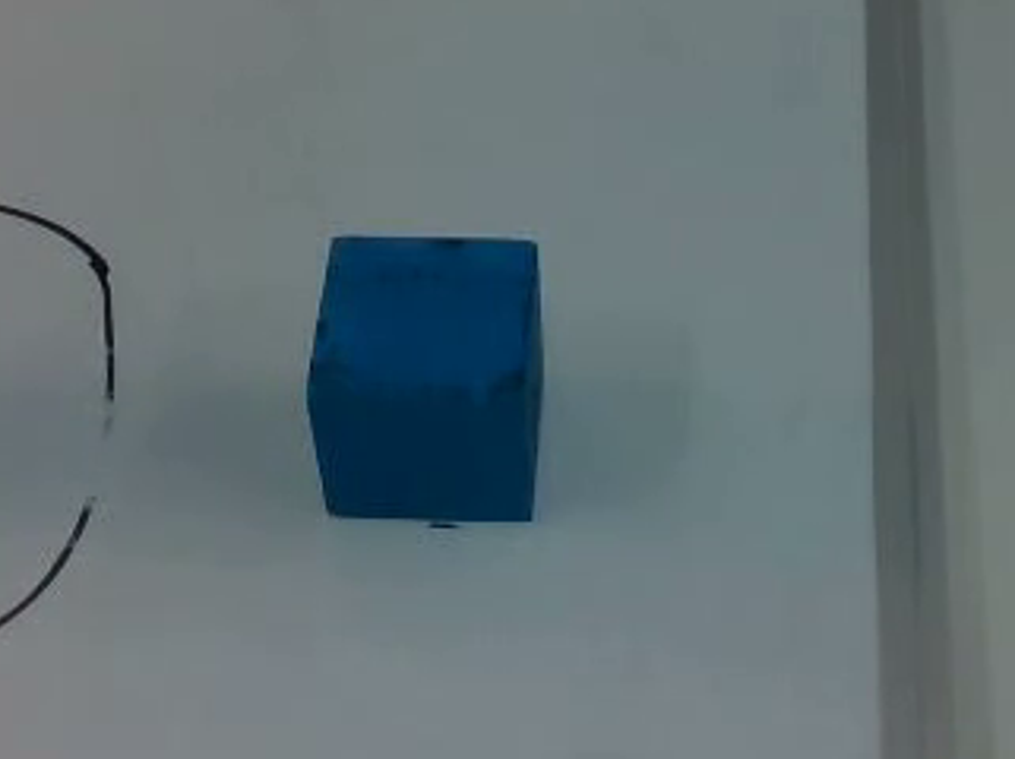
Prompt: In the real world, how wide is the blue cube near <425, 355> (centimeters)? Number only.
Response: 5.3

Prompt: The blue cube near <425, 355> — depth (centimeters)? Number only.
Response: 42.9

